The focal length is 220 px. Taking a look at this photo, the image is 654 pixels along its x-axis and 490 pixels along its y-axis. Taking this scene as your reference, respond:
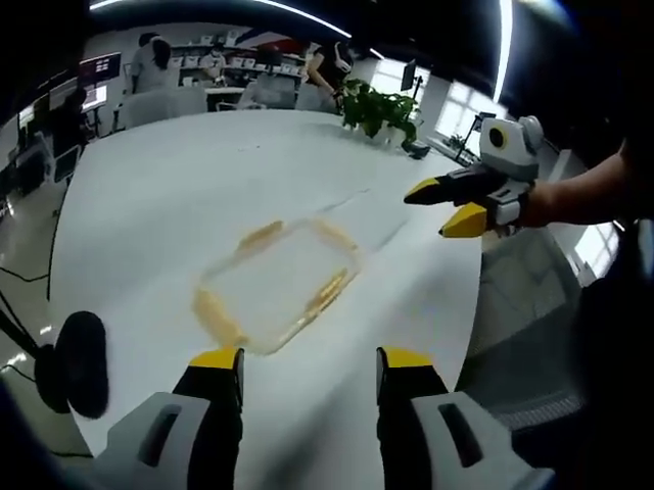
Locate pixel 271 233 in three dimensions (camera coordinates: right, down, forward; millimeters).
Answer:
(-62, -18, 267)

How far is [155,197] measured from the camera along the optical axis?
10.62 inches

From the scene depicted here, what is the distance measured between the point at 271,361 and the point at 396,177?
54.5cm

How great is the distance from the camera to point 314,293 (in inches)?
8.55

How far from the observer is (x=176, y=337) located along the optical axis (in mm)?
146

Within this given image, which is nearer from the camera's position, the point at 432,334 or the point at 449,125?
the point at 432,334

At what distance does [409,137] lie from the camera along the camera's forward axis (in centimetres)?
78.7

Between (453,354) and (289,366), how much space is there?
0.179 meters

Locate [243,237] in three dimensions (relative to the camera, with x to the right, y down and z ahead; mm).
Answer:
(-94, -13, 252)

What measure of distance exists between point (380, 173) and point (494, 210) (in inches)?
15.98

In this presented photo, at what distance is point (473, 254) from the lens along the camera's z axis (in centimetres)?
35.3

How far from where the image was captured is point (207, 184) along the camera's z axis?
1.054 ft

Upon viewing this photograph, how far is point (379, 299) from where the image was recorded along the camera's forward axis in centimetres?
22.9

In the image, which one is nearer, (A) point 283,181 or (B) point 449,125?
(A) point 283,181

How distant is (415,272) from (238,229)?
24.0cm

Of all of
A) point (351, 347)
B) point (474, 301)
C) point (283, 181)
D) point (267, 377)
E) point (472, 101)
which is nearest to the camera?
point (267, 377)

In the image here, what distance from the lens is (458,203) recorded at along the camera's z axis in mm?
233
